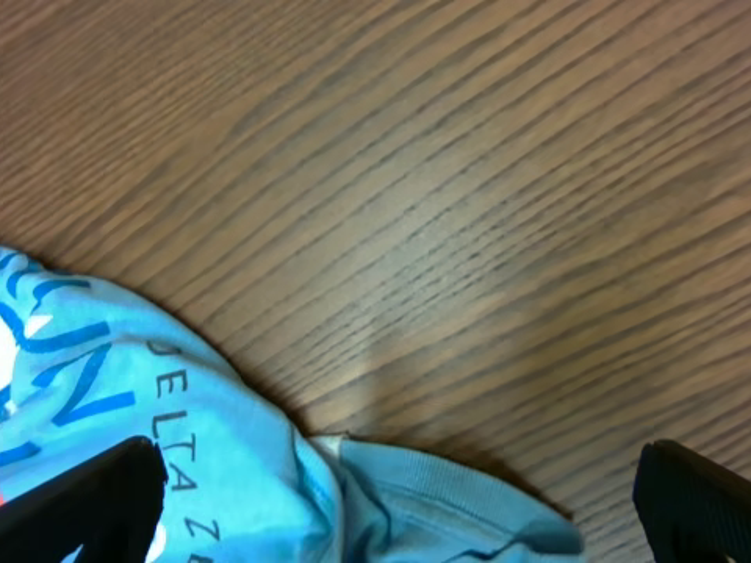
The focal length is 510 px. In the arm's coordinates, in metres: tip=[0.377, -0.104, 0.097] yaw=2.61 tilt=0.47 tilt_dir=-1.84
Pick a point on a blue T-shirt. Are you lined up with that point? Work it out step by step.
Blue T-shirt: pixel (53, 368)
Spot straight below the gripper: (435, 375)
Error right in the picture ≈ -0.145 m
Error up in the picture ≈ 0.003 m
Picture right, in the arm's axes = (cos(yaw), sin(yaw)) = (cos(2.61), sin(2.61)) = (-0.862, 0.507)
Picture up, in the arm's axes = (-sin(yaw), cos(yaw)) = (-0.507, -0.862)
Move = error right * picture right + error up * picture up = -0.145 * (-0.862, 0.507) + 0.003 * (-0.507, -0.862) = (0.123, -0.076) m
Target = tip + move = (0.377, -0.104) + (0.123, -0.076) = (0.500, -0.180) m
Length of the move = sqrt(0.123^2 + (-0.076)^2) = 0.145 m
Lined up (within 0.02 m)? 0.145 >= 0.02, so no
